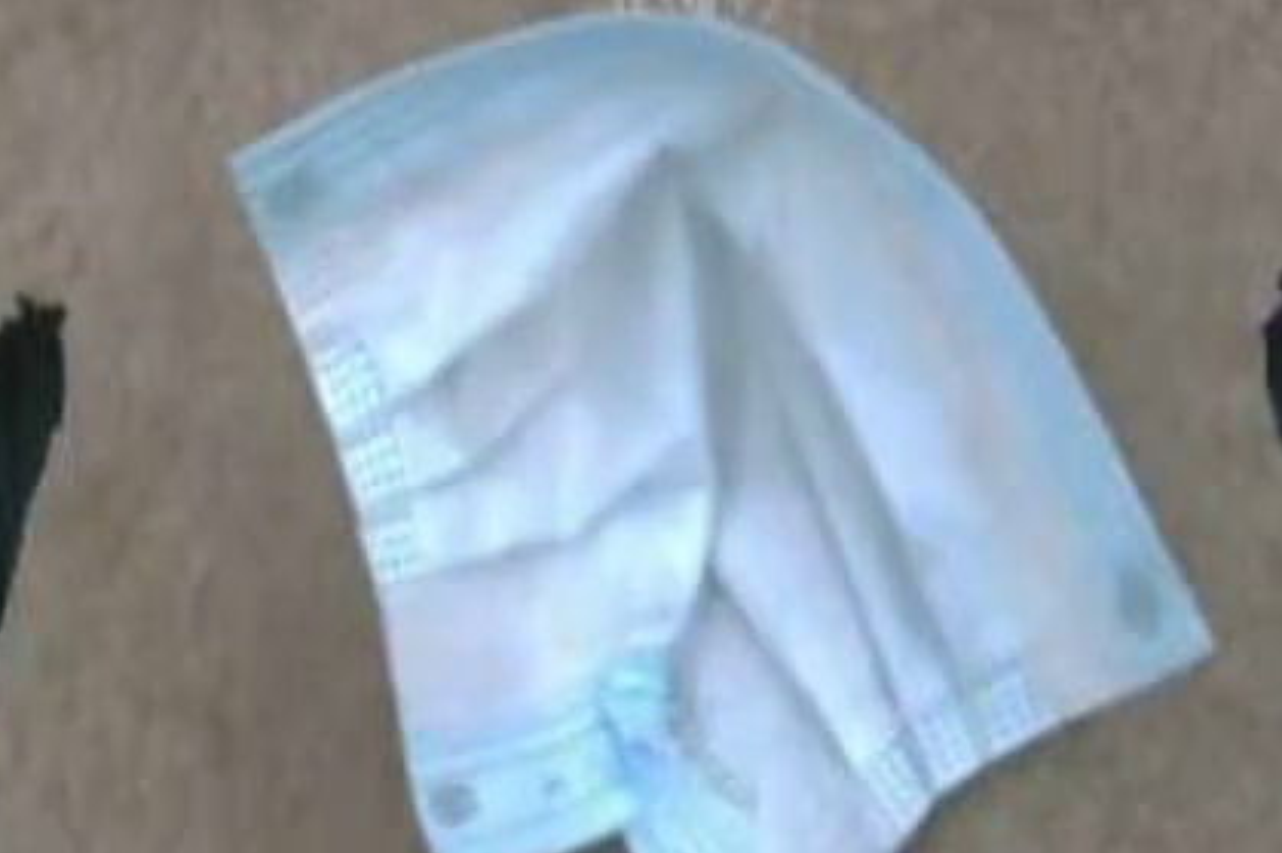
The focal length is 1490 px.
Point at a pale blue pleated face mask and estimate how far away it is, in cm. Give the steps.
Location: (702, 493)
Opposite edges: (385, 655), (1043, 310)
Size in the image = sqrt((1043 - 385)^2 + (655 - 310)^2) = 743 px
Real size ≈ 10.2 cm
Distance = focal length * real size / size in the image = 1490 * 10.2 / 743 = 20.5 cm
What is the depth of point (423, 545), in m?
0.216
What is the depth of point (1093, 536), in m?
0.212
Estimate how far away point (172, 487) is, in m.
0.276
